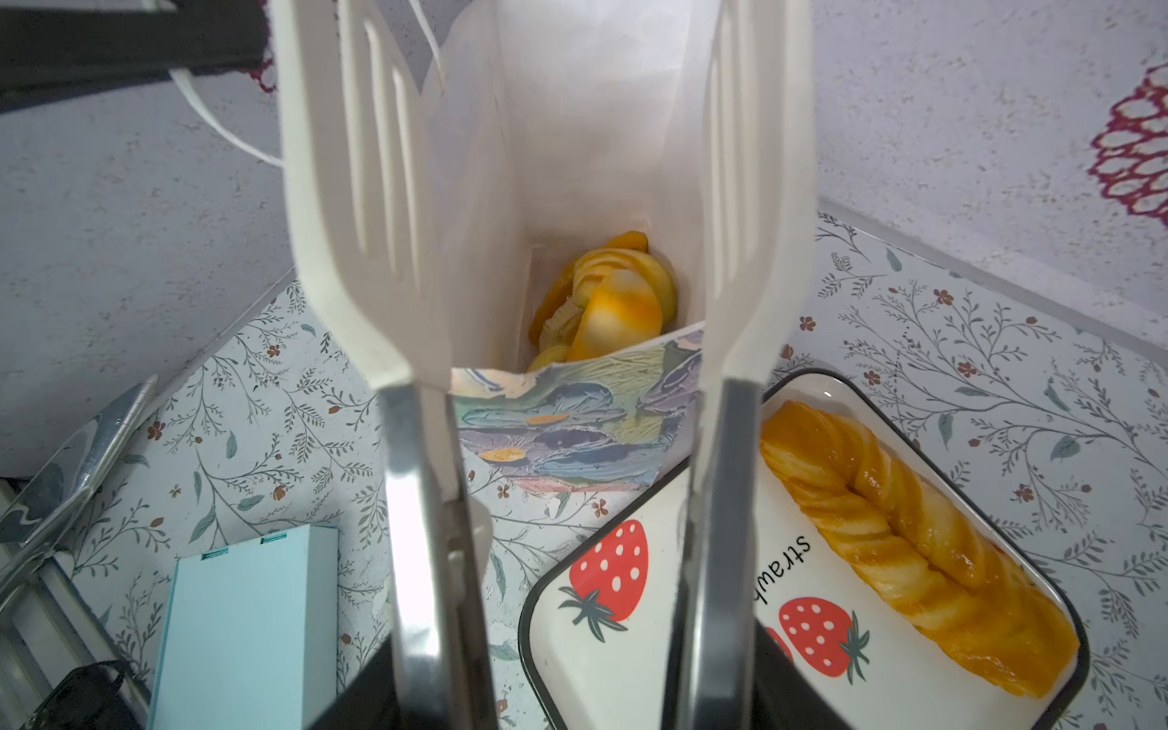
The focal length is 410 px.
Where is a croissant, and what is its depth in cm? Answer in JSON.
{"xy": [886, 521], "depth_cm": 31.1}
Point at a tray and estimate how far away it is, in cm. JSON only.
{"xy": [594, 662], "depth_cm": 30.7}
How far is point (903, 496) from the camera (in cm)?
31.5
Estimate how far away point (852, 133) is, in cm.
44.1
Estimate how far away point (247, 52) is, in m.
0.114
